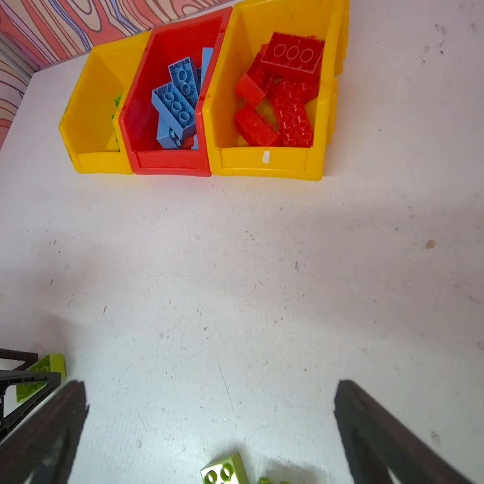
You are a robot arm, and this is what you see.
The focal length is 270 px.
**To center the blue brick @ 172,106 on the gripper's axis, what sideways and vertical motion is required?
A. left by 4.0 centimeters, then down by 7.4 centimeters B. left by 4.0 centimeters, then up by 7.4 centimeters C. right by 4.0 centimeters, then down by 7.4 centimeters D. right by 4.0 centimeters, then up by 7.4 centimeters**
B

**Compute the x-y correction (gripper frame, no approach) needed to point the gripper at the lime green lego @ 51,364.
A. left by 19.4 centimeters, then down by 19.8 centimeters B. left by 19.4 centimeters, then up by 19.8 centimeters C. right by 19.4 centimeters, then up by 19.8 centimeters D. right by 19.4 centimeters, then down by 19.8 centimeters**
A

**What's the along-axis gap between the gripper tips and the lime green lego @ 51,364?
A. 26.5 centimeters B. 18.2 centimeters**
B

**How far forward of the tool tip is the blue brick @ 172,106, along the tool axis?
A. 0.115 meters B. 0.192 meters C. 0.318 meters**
C

